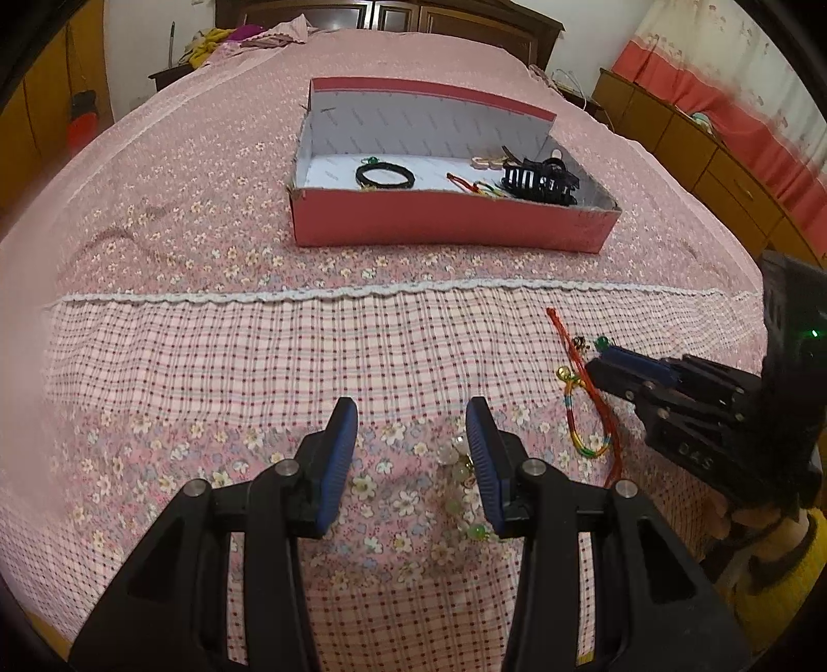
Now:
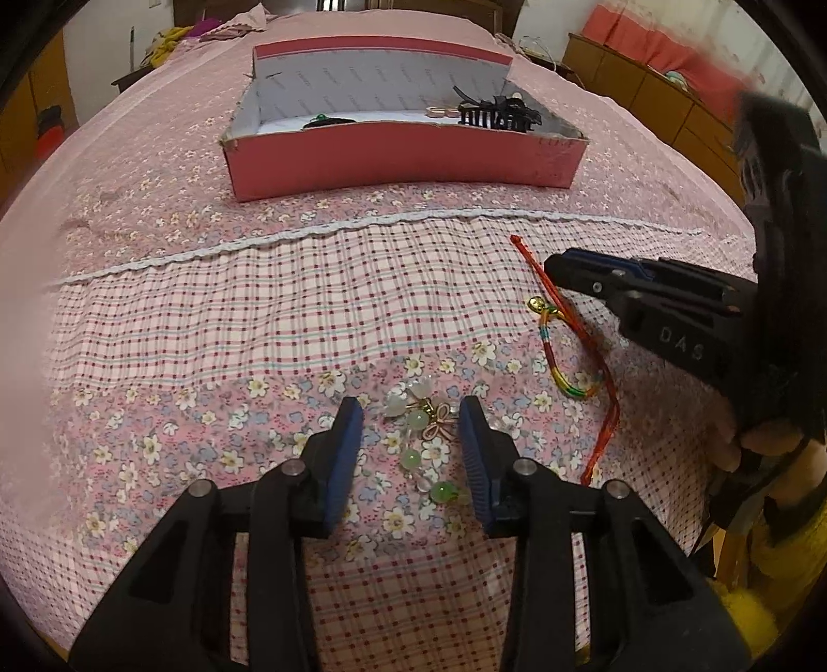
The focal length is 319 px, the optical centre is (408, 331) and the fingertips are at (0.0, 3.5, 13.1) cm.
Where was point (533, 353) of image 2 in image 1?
[558, 418]
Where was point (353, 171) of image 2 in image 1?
[410, 232]
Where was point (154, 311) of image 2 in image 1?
[218, 350]
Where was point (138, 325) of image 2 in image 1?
[201, 362]
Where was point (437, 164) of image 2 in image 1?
[486, 232]
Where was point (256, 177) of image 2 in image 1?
[319, 227]
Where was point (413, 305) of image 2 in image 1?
[465, 372]
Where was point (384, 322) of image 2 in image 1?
[441, 385]
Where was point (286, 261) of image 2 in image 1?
[349, 317]
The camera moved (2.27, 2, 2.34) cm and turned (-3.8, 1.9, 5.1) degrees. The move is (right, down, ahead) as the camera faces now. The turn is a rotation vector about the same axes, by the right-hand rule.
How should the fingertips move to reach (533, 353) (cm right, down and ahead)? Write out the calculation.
In image 1: (558, 418)
Lens distortion: too large to triangulate
Depth ~ 13.9 cm
Right of the camera ~ 5.7 cm
Down from the camera ~ 1.0 cm
From the fingertips = (right, down, depth) - fingertips = (5.7, 1.0, 13.9) - (0.0, 3.5, 13.1) = (5.7, -2.5, 0.8) cm
Between the fingers? no
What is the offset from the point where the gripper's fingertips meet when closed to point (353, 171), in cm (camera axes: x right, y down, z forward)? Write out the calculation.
In image 1: (410, 232)
Lens distortion: too large to triangulate
Depth ~ 18.0 cm
Right of the camera ~ -3.4 cm
Down from the camera ~ -10.0 cm
From the fingertips = (right, down, depth) - fingertips = (-3.4, -10.0, 18.0) - (0.0, 3.5, 13.1) = (-3.4, -13.5, 4.9) cm
Between the fingers? no
